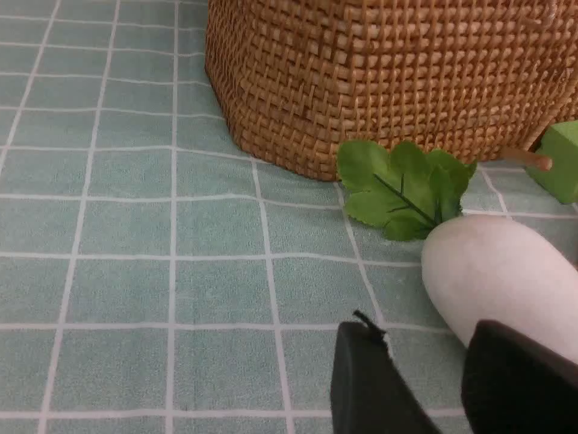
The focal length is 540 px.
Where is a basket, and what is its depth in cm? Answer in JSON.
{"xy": [450, 74], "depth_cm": 28.8}
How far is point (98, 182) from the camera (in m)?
0.303
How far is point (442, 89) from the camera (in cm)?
29.6
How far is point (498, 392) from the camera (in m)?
0.105
